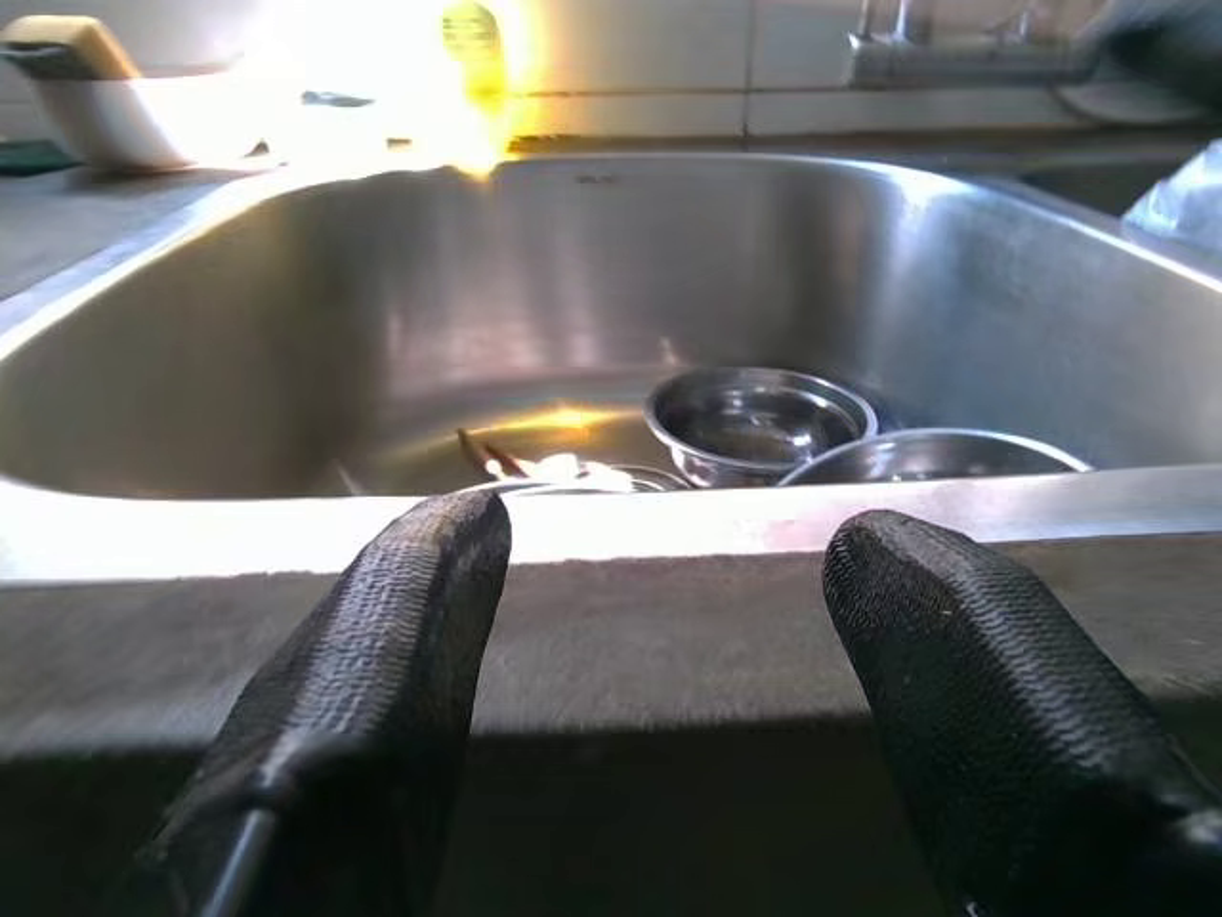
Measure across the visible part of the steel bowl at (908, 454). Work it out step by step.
True size ≈ 12.0 cm
Endpoints: (815, 458), (1059, 448)
Size in pixels = √((1059 − 815)² + (458 − 448)²) = 244 px
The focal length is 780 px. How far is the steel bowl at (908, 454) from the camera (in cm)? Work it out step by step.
Depth = focal length × true size / size in pixels = 780 × 12.0 / 244 = 38.4 cm
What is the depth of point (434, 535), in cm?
8.2
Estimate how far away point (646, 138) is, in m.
0.61
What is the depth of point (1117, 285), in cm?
35.8
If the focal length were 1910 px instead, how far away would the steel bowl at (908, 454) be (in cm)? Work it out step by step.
Depth = focal length × true size / size in pixels = 1910 × 12.0 / 244 = 93.9 cm
